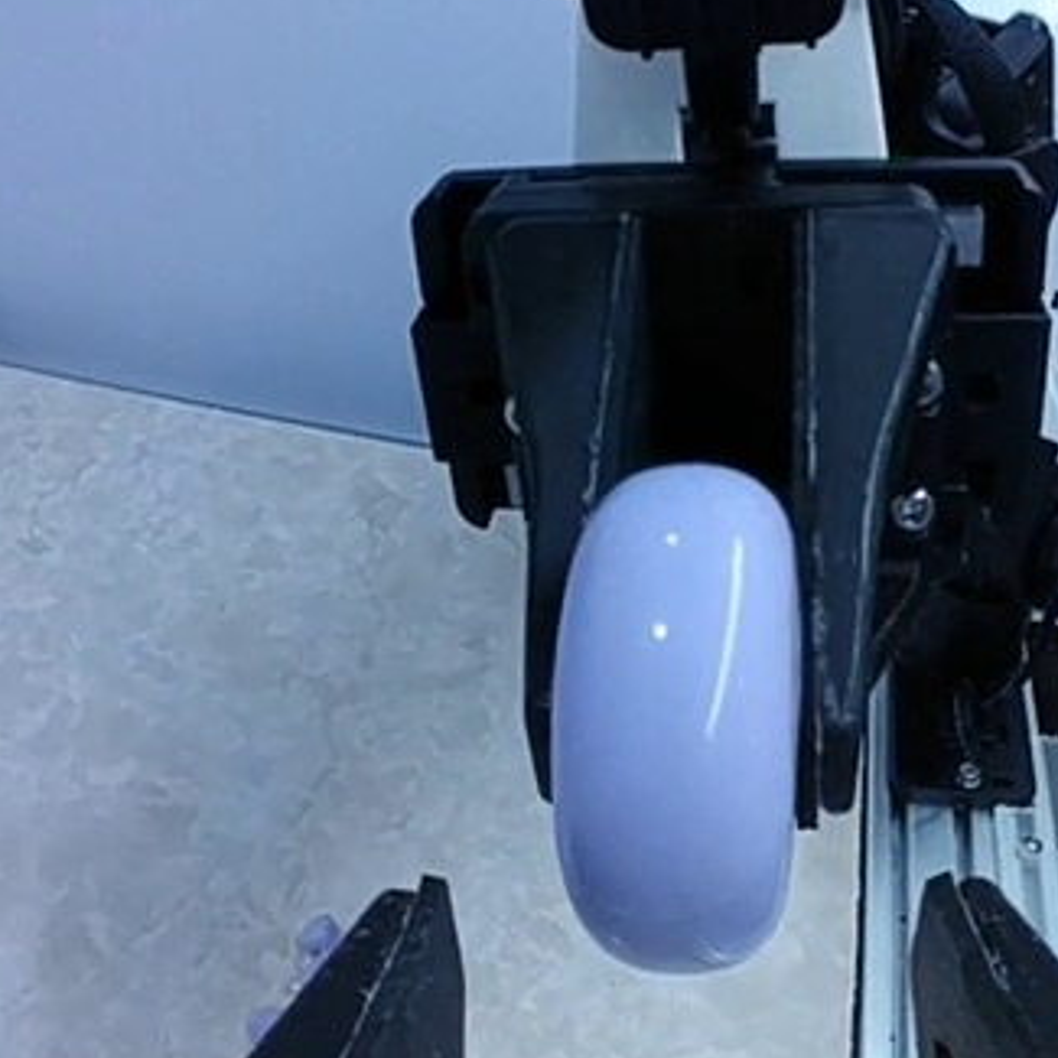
- Checking: how far is the case from my camera right now? Tell me briefly.
- 9.7 cm, roughly.
- Would the case make it through a 4.5 cm-wide passage?
- yes
